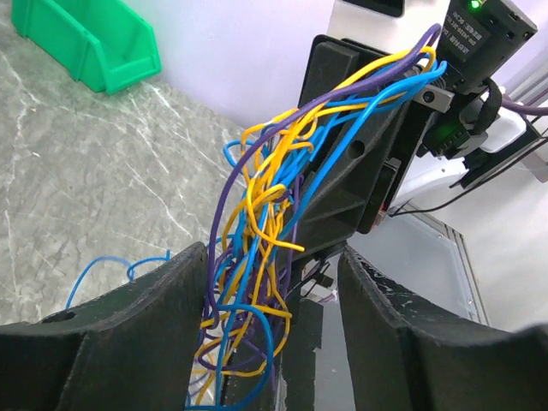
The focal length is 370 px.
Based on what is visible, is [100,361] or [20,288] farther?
[20,288]

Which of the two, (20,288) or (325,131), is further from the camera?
(20,288)

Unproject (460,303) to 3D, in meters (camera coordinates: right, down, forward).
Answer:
(0.390, 0.205, 0.753)

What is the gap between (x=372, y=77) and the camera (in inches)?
6.69

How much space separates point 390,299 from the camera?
88 millimetres

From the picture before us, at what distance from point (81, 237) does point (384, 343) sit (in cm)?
40.5

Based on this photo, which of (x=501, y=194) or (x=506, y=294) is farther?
(x=506, y=294)

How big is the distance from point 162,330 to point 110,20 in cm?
62.5

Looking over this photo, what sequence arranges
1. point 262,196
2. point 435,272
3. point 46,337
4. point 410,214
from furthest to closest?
point 410,214, point 435,272, point 262,196, point 46,337

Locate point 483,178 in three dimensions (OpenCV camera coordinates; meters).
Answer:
(0.302, -0.039, 0.518)

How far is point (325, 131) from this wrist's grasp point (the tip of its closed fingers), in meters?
0.07

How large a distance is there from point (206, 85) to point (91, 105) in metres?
0.22

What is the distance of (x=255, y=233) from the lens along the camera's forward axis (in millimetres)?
159

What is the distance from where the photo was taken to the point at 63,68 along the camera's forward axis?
532mm

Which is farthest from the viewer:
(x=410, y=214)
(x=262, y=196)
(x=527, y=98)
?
(x=410, y=214)

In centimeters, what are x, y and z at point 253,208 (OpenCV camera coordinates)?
(-0.9, 0.1, 16.1)

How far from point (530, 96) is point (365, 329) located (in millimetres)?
717

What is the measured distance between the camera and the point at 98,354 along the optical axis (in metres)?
0.06

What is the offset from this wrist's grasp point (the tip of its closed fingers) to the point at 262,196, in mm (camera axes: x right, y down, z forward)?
(-5, -22, 11)

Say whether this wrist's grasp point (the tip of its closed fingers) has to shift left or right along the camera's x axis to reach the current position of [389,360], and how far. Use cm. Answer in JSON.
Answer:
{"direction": "right", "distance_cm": 2.3}

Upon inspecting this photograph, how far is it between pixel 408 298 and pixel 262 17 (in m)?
0.59

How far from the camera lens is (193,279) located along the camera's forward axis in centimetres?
12.1

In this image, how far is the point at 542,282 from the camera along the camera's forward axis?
124.3cm

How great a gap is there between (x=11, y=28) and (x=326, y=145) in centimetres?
55.8

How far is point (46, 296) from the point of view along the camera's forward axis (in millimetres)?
357

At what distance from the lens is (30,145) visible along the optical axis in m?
0.44

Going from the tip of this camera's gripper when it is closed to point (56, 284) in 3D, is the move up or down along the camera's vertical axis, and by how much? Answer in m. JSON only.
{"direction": "down", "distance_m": 0.059}
